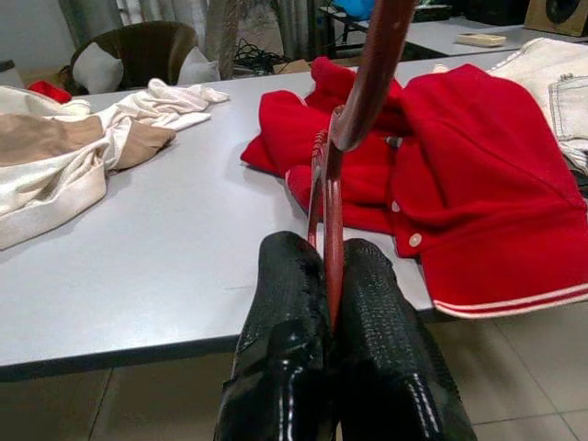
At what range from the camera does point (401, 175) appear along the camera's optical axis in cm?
29.5

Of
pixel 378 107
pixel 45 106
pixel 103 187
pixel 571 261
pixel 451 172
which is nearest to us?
pixel 378 107

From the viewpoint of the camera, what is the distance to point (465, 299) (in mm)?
226

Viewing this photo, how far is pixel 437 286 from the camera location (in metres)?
0.238

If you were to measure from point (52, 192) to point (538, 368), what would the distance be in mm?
1055

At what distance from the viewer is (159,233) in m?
0.323

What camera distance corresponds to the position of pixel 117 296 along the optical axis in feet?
0.859

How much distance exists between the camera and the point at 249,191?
37.4 centimetres

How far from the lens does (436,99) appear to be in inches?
12.33

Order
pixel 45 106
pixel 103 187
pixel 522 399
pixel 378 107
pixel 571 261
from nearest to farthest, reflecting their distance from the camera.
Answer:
pixel 378 107 < pixel 571 261 < pixel 103 187 < pixel 45 106 < pixel 522 399

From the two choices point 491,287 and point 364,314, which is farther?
point 491,287

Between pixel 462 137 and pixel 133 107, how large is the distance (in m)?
0.494

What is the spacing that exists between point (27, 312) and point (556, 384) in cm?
104.6

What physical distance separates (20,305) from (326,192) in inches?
10.82

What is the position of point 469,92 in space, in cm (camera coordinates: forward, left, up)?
(32.6, -15.5, 11.1)

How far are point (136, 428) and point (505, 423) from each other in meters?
0.824

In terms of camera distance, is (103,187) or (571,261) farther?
(103,187)

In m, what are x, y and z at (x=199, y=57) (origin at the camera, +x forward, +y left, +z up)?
(1.397, 0.350, 0.605)

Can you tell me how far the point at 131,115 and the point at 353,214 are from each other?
37.5 centimetres

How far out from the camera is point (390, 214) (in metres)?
0.296

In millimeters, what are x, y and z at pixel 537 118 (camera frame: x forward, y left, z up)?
(296, -196, 79)

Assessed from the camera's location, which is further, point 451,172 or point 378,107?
point 451,172

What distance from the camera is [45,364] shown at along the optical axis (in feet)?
0.719
